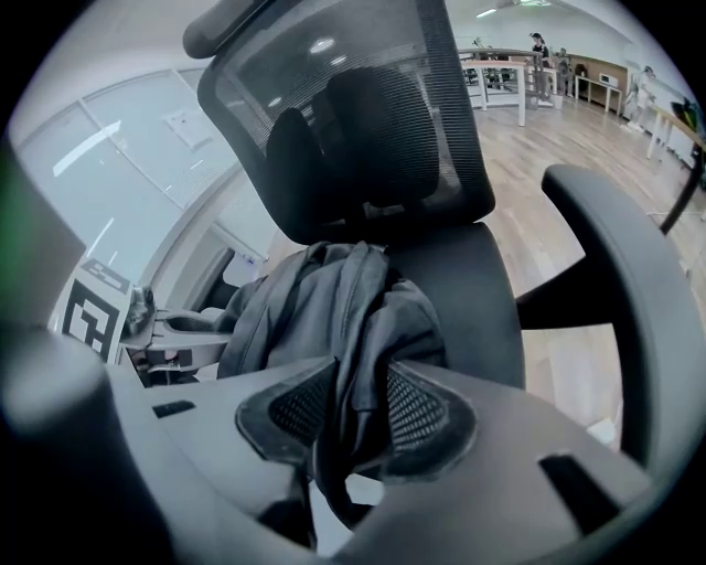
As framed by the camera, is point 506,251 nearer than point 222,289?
No

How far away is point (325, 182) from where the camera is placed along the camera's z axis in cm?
29.0

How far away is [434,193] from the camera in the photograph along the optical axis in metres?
0.24

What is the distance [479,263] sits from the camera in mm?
243

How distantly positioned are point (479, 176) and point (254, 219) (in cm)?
177.4

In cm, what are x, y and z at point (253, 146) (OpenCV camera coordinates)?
(-21.4, -27.6, 25.6)

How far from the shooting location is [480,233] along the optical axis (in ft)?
0.87

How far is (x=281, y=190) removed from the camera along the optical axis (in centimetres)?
32.5

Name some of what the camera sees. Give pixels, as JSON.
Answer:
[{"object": "bag", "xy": [320, 297]}]

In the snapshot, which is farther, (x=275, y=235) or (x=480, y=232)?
(x=275, y=235)

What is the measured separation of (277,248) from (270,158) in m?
1.39

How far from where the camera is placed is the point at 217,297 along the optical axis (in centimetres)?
27.4

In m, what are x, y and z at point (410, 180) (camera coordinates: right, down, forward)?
(0.089, -0.162, 0.242)

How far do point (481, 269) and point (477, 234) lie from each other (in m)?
0.08

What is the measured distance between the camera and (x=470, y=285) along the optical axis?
0.769 feet

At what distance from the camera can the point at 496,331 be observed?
18.7 centimetres

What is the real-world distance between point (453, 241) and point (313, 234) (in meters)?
0.32
